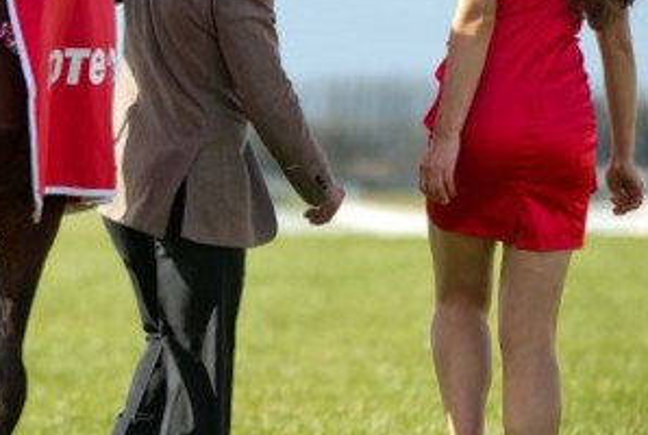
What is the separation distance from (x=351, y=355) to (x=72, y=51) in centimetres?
1859

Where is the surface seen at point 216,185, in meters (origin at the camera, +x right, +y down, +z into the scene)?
(-0.33, -0.10, 11.86)

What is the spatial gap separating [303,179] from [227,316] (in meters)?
0.50

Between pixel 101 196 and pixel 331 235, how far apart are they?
56.0 metres

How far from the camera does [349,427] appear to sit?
19190 mm

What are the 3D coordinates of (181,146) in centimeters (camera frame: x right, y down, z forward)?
(-44, -22, 1194)

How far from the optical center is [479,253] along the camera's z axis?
39.4ft

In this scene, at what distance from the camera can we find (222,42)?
11715 millimetres

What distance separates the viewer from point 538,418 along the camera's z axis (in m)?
11.7

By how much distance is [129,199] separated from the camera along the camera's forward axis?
1193cm

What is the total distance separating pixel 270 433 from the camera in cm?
1908

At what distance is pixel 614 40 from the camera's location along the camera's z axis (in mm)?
11844

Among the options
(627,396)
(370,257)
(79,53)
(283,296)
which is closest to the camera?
(79,53)

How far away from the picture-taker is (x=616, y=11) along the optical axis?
1163 cm

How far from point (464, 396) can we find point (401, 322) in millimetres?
23119

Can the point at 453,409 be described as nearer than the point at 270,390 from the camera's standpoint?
Yes

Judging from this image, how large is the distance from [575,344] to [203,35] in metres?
17.9

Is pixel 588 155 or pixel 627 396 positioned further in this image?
pixel 627 396

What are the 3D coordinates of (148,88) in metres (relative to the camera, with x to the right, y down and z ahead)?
(-0.55, -0.41, 12.12)

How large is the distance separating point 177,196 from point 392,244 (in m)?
47.9

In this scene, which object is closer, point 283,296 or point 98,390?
point 98,390

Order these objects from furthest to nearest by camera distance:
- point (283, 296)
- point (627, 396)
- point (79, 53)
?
1. point (283, 296)
2. point (627, 396)
3. point (79, 53)

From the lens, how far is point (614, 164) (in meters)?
12.6
